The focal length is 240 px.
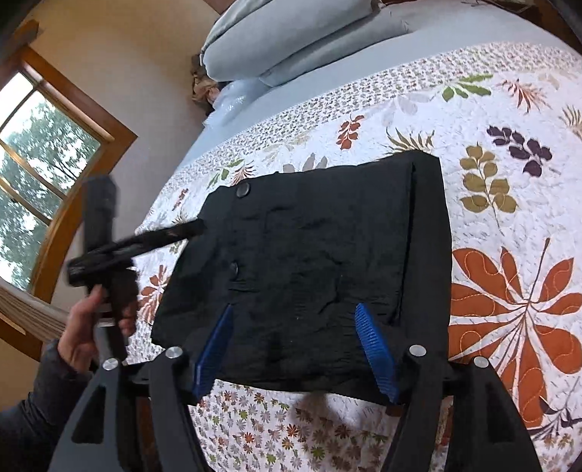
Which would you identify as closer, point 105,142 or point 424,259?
point 424,259

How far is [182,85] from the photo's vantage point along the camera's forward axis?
1.688 metres

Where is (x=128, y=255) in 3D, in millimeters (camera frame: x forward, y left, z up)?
(172, 146, -16)

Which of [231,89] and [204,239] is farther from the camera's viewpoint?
[231,89]

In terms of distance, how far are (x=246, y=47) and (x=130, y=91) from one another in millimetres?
1399

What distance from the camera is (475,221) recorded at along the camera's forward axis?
0.527 ft

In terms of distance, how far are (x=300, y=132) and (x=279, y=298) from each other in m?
0.438

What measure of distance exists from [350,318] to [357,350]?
0.79 inches

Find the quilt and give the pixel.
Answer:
(524, 111)

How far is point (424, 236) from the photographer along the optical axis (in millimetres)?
133

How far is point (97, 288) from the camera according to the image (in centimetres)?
17.6

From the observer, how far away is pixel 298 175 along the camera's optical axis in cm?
21.0

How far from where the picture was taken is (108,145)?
122.2 cm

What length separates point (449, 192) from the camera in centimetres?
19.2

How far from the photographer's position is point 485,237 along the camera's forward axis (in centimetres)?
14.8

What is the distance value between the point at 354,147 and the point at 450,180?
181mm

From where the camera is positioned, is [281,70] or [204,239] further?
[281,70]

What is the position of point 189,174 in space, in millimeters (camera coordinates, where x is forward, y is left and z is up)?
(847, 403, 248)
